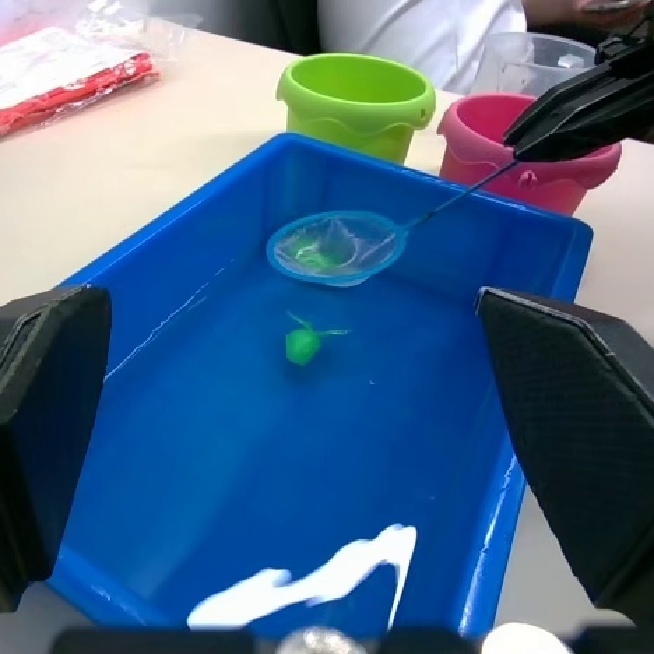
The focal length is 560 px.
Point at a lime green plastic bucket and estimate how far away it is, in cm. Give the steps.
Position in the image: (344, 118)
Edges: (281, 78), (428, 122)
Apparent size = √((428 - 281)² + (122 - 78)²) = 153 px
Physical size ≈ 10.7 cm
Depth = focal length · physical size / apparent size = 560 · 10.7 / 153 = 39.2 cm
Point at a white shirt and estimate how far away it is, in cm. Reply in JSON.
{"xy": [433, 35], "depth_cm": 90.6}
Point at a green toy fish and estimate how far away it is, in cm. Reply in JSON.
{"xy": [303, 341], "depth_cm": 30.0}
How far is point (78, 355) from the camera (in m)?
0.08
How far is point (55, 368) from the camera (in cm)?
6.8
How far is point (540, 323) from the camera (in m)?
0.08
